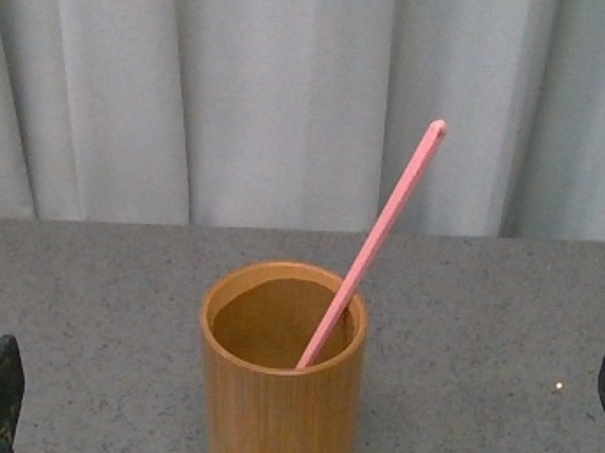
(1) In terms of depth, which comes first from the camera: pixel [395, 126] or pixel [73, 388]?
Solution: pixel [73, 388]
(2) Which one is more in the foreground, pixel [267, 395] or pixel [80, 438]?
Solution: pixel [267, 395]
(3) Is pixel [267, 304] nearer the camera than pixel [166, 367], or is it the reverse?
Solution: pixel [267, 304]
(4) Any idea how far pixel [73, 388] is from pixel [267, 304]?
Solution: about 0.170 m
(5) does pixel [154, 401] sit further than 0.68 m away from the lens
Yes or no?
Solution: no
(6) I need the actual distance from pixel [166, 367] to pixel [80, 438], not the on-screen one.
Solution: about 0.078 m
